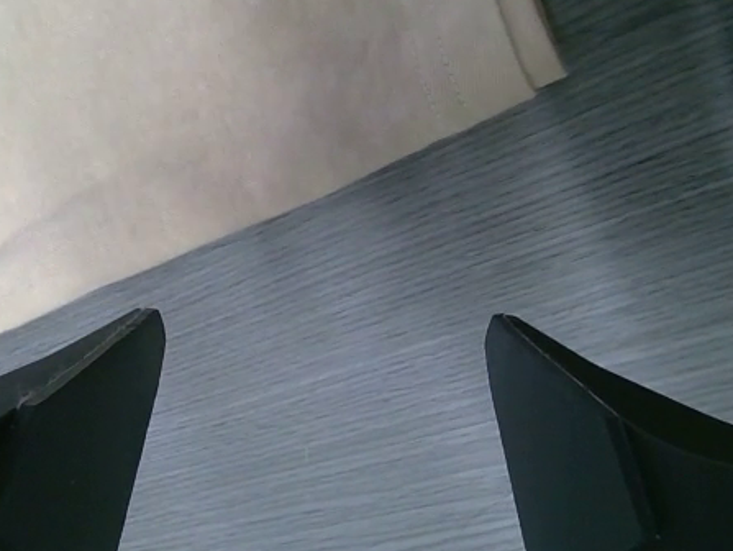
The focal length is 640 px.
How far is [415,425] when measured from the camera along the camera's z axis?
8.36 inches

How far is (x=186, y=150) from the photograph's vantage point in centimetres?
19.7

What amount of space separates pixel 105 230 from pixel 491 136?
13.1 centimetres

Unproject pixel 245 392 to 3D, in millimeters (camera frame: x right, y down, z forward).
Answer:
(-43, 41, 224)

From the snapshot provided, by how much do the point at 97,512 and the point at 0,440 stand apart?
0.039 metres

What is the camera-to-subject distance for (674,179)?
0.548 ft

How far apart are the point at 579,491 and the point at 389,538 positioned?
0.492 feet

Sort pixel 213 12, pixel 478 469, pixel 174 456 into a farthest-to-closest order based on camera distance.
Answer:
1. pixel 174 456
2. pixel 478 469
3. pixel 213 12

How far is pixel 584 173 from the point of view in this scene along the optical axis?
172 millimetres

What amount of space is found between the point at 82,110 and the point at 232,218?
6.1cm

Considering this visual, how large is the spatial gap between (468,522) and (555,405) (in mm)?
129

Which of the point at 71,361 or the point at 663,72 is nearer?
the point at 71,361

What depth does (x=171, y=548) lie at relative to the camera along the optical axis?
26.2 cm

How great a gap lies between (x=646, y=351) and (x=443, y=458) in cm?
7.2

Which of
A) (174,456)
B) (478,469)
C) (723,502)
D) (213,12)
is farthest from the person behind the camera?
(174,456)

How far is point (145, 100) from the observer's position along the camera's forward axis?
0.637 feet

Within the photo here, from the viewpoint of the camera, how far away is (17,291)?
9.22 inches

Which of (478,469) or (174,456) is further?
(174,456)

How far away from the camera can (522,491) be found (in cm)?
12.6

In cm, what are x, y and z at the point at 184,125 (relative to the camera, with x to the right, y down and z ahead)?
(-5.6, -4.6, 19.4)

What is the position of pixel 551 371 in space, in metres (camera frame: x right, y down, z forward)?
(0.031, 0.016, 0.109)

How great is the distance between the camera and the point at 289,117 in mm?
185

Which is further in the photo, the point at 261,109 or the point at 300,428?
the point at 300,428
